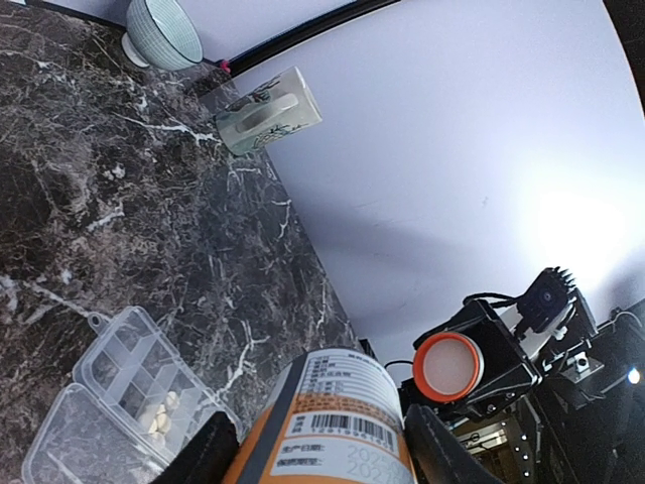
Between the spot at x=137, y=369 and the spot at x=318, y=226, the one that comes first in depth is the spot at x=137, y=369.
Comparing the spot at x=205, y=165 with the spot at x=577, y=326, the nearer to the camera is the spot at x=577, y=326.
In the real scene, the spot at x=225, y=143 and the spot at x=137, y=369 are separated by 14.3 inches, point to point.
